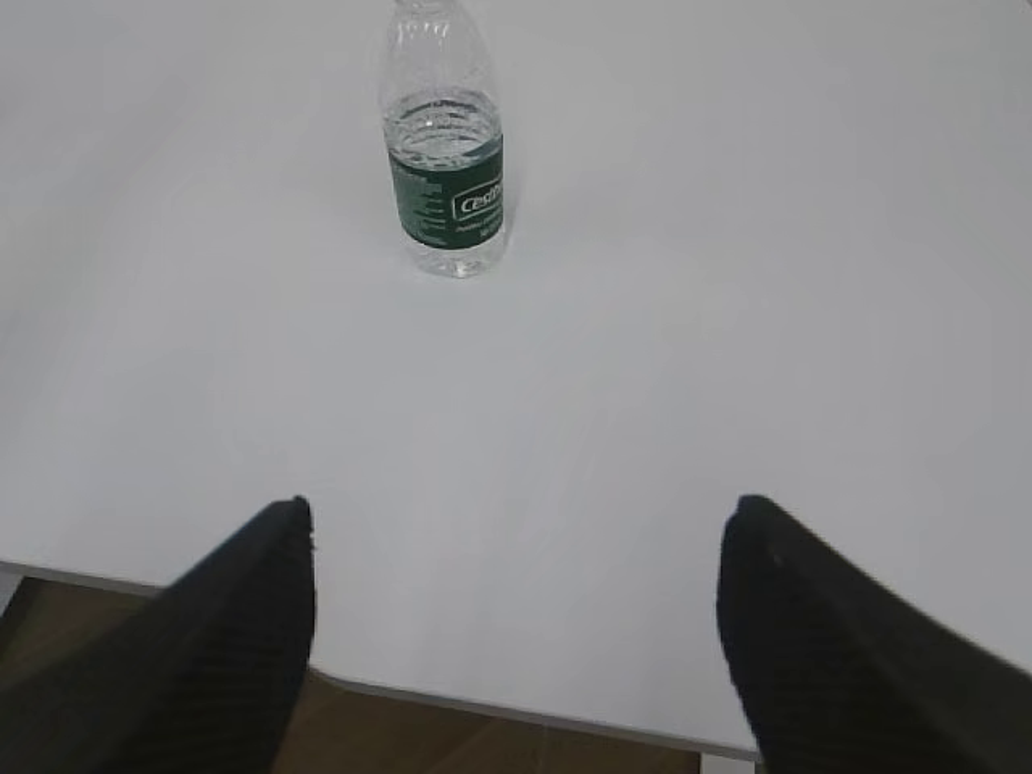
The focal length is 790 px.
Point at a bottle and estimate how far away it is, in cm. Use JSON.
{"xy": [444, 145], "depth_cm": 38.9}
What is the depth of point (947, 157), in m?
0.513
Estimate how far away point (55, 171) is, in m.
0.518
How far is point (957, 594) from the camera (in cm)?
34.0
